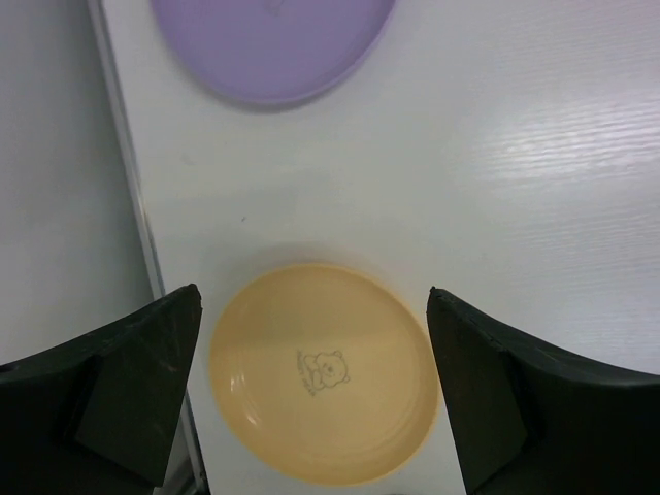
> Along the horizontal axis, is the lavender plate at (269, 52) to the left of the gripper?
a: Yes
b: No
a
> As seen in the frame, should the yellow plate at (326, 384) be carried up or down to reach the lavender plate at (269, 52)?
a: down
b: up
b
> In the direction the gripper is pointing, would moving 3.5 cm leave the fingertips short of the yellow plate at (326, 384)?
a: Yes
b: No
a
